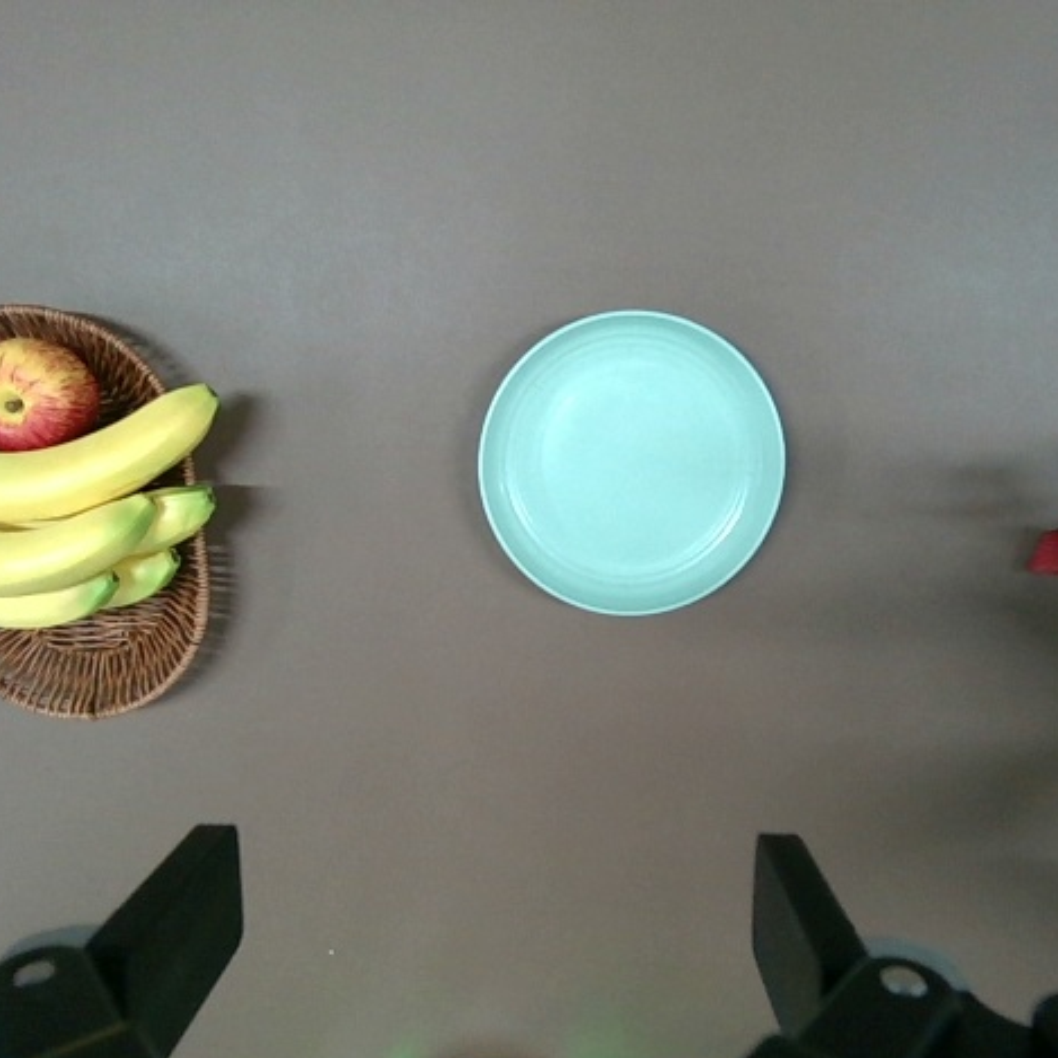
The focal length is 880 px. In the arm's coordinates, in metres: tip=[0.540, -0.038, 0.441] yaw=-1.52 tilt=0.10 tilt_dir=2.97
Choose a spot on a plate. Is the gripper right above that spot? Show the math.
Plate: at (632, 445)
Going straight down, the gripper lands at: (551, 524)
Offset right in the image ≈ 0.055 m
Offset up in the image ≈ 0.052 m
Image right, in the arm's axes = (cos(yaw), sin(yaw)) = (cos(-1.52), sin(-1.52)) = (0.051, -0.999)
Image up, in the arm's axes = (-sin(yaw), cos(yaw)) = (0.999, 0.051)
Move = offset right × image right + offset up × image up = 0.055 × (0.051, -0.999) + 0.052 × (0.999, 0.051) = (0.055, -0.052) m
Goal = tip + move = (0.540, -0.038) + (0.055, -0.052) = (0.595, -0.090) m
Distance to move = √(0.055² + (-0.052)²) = 0.076 m
Lined up (within 0.02 m)? 0.076 ≥ 0.02, so no
